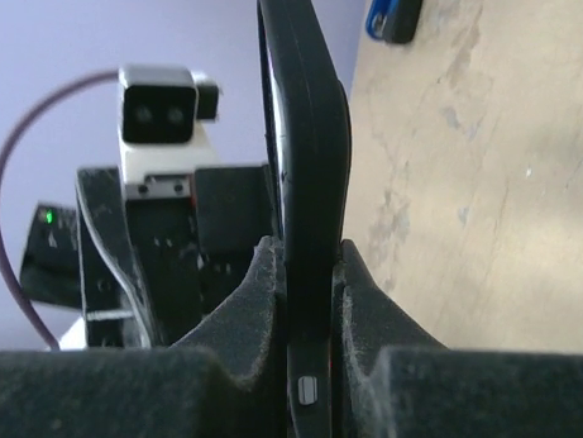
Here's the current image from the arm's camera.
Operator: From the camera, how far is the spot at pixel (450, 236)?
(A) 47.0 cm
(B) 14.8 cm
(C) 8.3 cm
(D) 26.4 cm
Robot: A
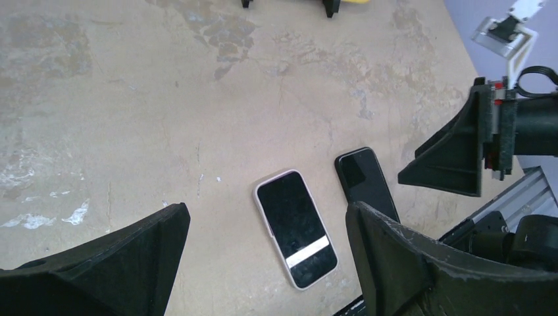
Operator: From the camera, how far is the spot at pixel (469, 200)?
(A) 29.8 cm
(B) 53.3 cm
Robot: B
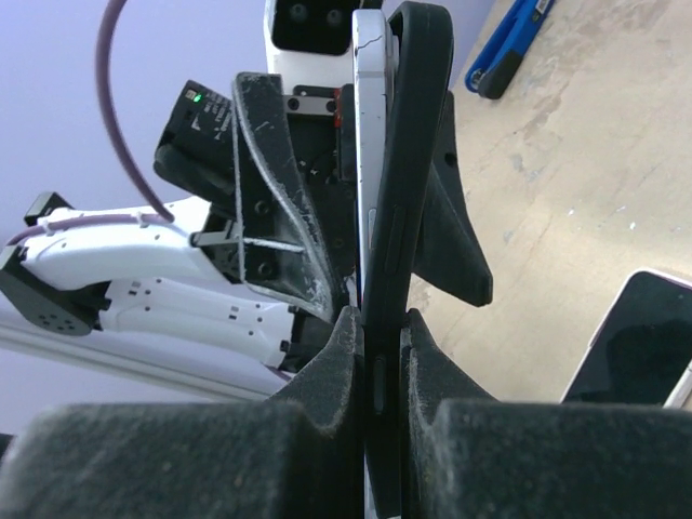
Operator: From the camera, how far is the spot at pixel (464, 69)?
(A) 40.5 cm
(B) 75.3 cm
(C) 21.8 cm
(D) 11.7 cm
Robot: B
